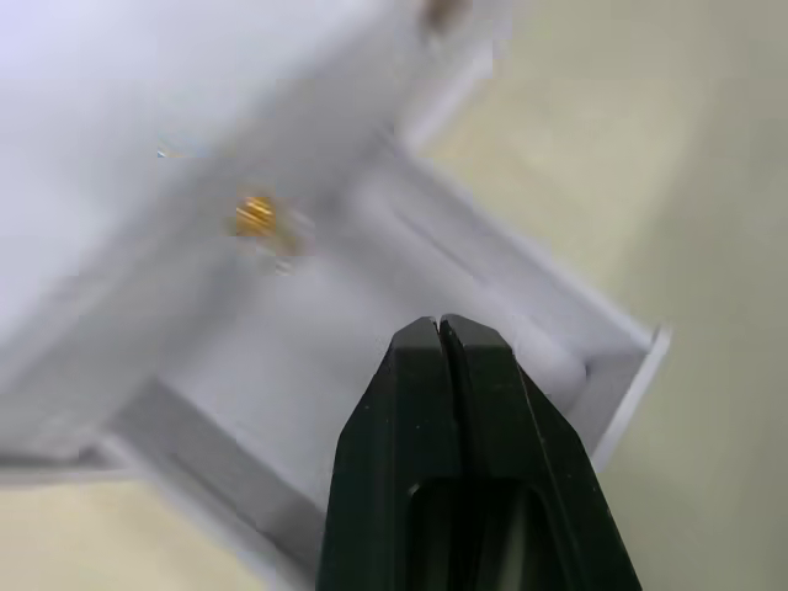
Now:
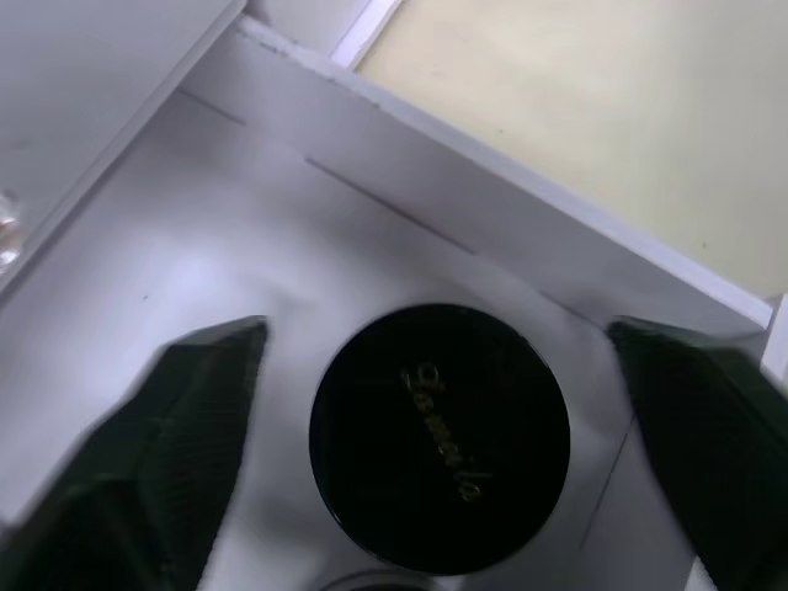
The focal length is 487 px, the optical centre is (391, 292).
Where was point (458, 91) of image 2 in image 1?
[486, 172]
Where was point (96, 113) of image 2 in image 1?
[317, 183]
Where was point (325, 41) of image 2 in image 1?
[408, 131]
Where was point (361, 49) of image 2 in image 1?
[426, 135]
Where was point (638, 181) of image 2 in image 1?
[594, 251]
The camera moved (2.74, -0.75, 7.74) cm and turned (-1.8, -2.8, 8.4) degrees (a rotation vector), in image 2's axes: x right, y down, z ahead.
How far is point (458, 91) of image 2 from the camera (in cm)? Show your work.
Match in image 1: (486, 172)
Lens distortion: small
Corrected for the turn = (486, 172) rotated by (1.8, 2.8, -8.4) degrees = (492, 140)
Parallax in y = 140 − 91 = 49 px
Pixels from centre = 140 − 292 = -152 px
Depth = (focal length × move down − pixels from centre × move ahead) / parallax = (487 × (-0.75) − (-152) × 7.74) / 49 = (-365.25 − (-1176.48)) / 49 = 811.23 / 49 = 16.6 cm
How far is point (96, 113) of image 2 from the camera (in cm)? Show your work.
Match in image 1: (317, 183)
Lens distortion: small
Corrected for the turn = (317, 183) rotated by (1.8, 2.8, -8.4) degrees = (324, 178)
Parallax in x = 324 − 96 = 228 px
Pixels from centre = 324 − 391 = -67 px
Depth = (focal length × move right − pixels from centre × move ahead) / parallax = (487 × 2.74 − (-67) × 7.74) / 228 = (1334.38 − (-518.58)) / 228 = 1852.96 / 228 = 8.1 cm
